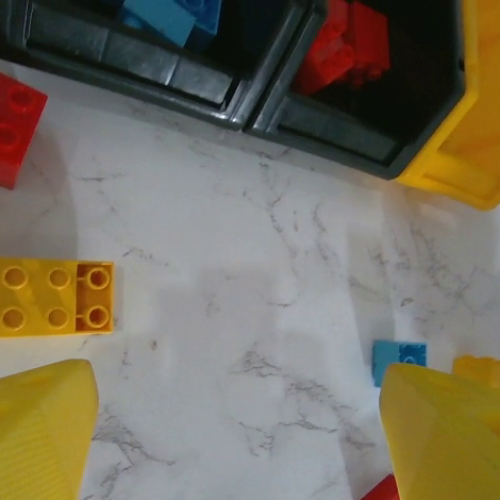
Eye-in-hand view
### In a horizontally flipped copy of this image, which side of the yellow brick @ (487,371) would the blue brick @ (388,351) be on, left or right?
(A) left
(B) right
B

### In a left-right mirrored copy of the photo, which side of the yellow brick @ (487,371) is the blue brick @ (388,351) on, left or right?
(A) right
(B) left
A

